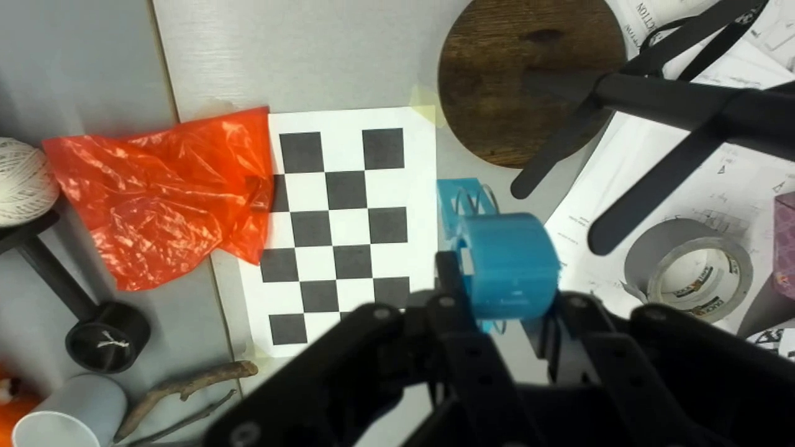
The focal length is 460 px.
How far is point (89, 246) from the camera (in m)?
0.47
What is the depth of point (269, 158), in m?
0.45
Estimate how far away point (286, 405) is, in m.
0.09
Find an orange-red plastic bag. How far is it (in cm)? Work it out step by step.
Pixel: (169, 188)
Endpoints: (80, 216), (273, 188)
Size in the image = sqrt((273 - 80)^2 + (216 - 188)^2) = 195 px
Physical size ≈ 18.2 cm
Depth = focal length * physical size / size in the image = 460 * 18.2 / 195 = 42.9 cm
